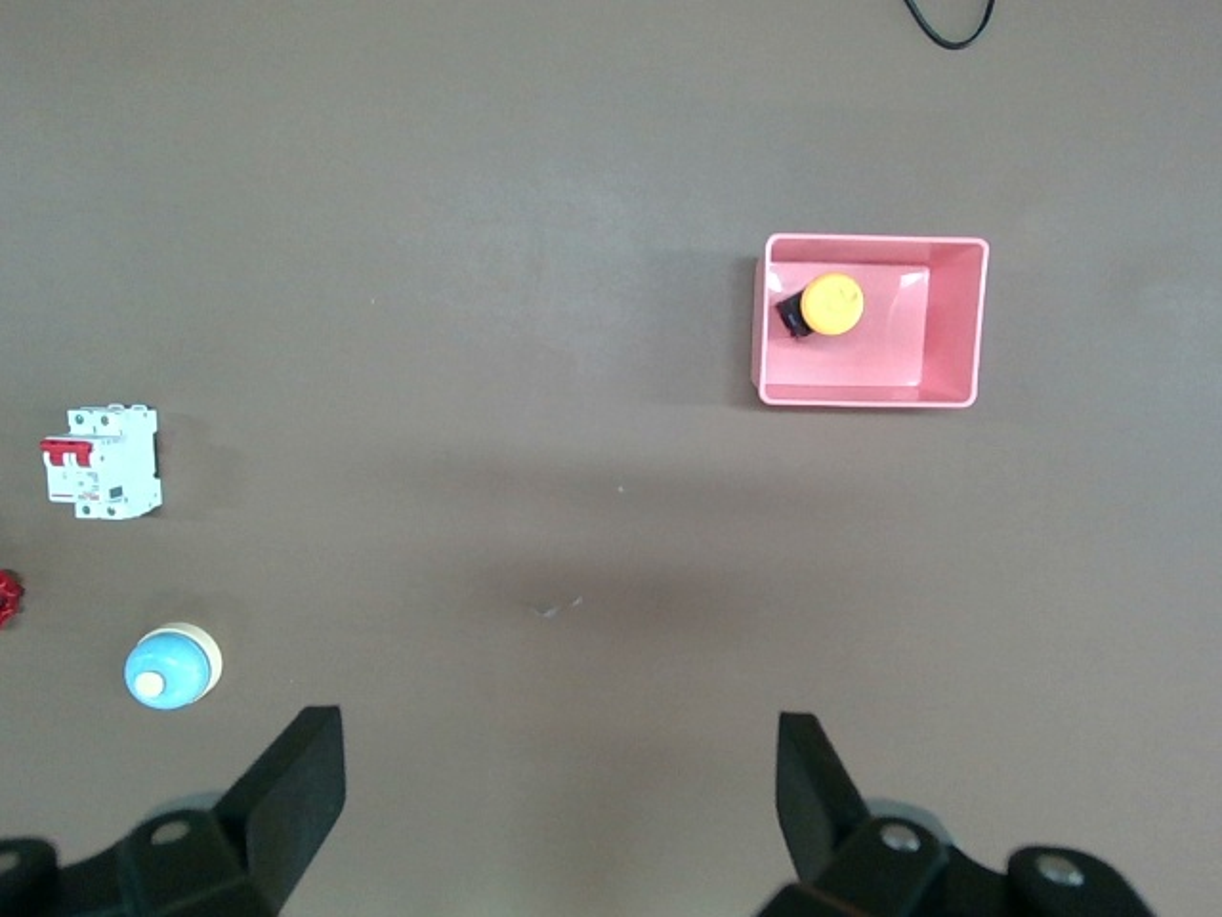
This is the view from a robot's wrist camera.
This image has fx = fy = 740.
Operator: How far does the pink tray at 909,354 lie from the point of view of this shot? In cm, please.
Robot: It's roughly 54.9 cm from the lens.
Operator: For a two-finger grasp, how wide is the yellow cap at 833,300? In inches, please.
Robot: I'd estimate 1.5 in.
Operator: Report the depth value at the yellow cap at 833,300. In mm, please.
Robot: Estimated at 464 mm.
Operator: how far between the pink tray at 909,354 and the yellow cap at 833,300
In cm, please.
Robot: Estimated: 12.1 cm.
